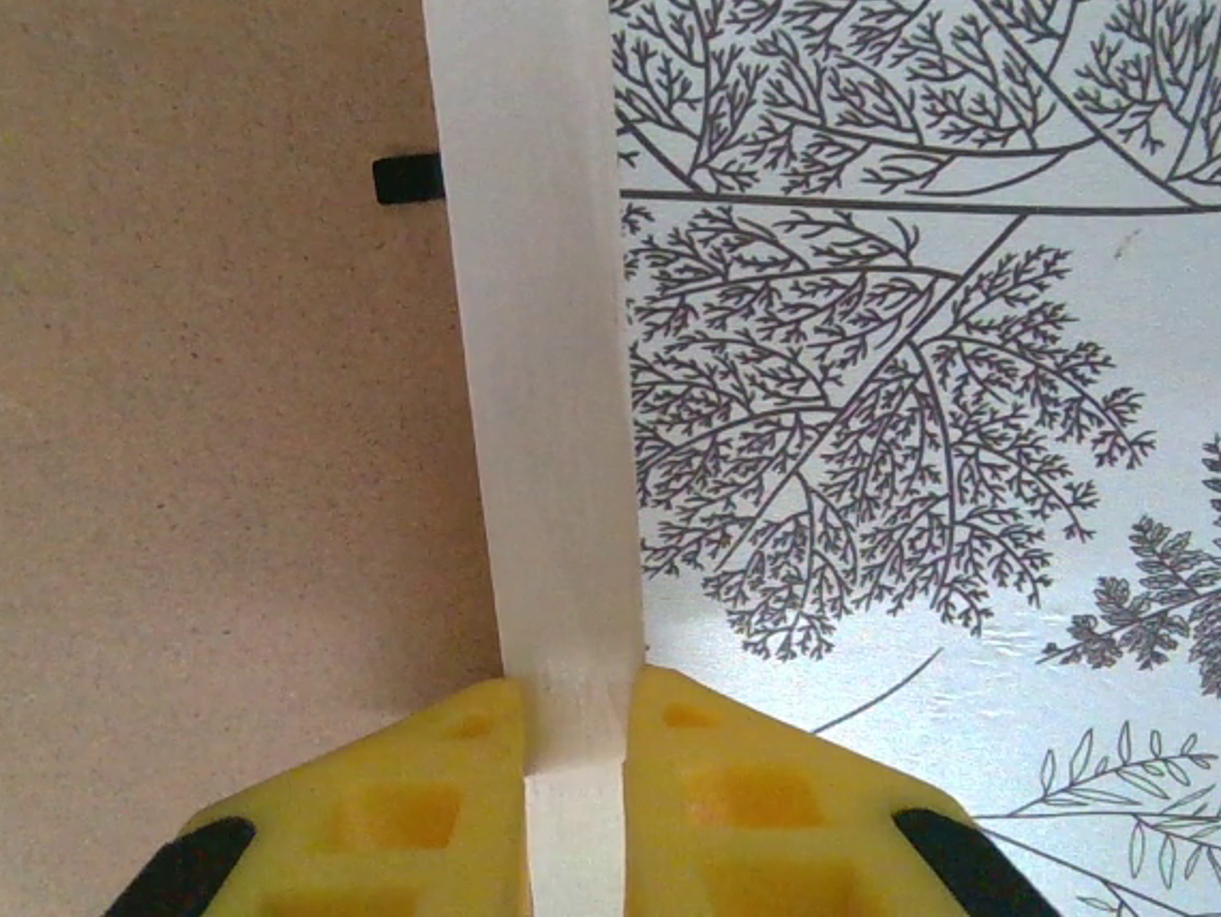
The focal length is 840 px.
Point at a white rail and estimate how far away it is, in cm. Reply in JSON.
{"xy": [530, 318], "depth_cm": 8.5}
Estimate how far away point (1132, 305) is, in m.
0.092
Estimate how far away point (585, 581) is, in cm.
9.2
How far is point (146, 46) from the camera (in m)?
0.084
